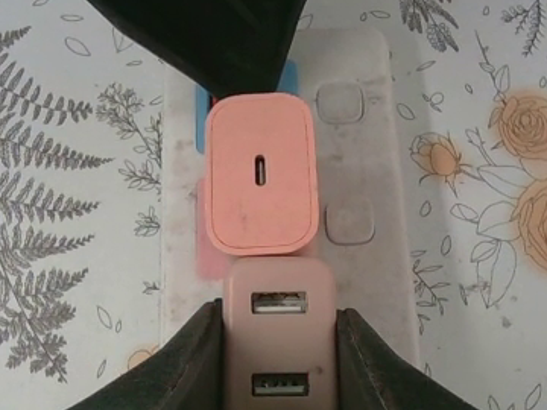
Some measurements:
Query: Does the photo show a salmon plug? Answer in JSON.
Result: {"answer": true}
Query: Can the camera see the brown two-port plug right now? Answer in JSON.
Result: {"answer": true}
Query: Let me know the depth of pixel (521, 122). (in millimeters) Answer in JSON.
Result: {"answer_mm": 233}
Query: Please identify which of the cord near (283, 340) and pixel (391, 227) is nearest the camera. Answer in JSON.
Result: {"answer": null}
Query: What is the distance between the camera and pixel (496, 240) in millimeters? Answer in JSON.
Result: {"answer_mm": 220}
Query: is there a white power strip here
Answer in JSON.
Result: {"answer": true}
